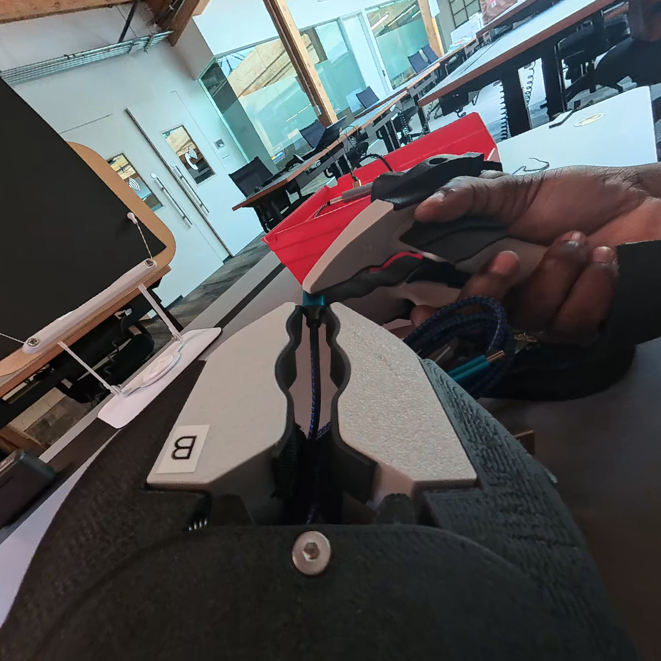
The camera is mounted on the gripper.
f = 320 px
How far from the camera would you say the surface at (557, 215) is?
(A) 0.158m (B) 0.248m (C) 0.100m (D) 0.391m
(A) 0.158m
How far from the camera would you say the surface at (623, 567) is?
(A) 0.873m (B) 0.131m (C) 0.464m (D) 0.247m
(B) 0.131m
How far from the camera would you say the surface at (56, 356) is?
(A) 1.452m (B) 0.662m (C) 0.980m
(A) 1.452m
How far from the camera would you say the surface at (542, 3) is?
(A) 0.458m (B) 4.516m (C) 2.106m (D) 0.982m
(C) 2.106m
